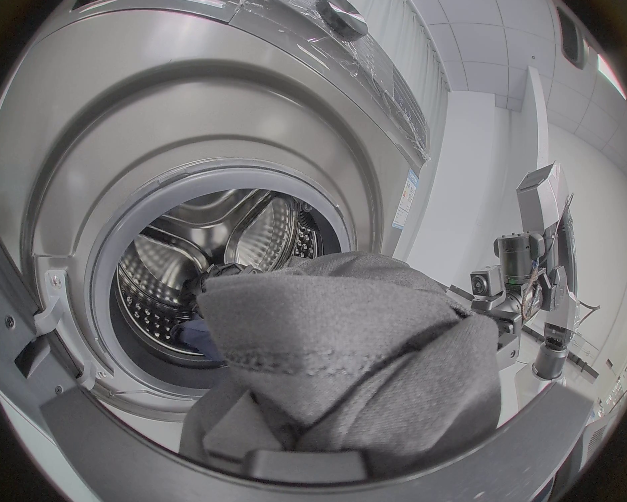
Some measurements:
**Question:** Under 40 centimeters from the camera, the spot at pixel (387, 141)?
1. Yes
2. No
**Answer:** 1.

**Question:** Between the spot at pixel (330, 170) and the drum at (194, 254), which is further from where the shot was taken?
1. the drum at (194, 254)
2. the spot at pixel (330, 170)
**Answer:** 1.

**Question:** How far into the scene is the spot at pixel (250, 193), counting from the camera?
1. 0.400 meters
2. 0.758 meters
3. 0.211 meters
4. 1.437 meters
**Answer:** 1.

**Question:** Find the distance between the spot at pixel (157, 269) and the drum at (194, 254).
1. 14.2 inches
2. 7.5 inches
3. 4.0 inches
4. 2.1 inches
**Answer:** 3.

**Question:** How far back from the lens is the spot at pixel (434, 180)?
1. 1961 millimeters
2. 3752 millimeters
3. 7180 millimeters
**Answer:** 1.

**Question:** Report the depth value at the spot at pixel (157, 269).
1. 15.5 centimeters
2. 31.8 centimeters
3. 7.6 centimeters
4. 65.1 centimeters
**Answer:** 2.

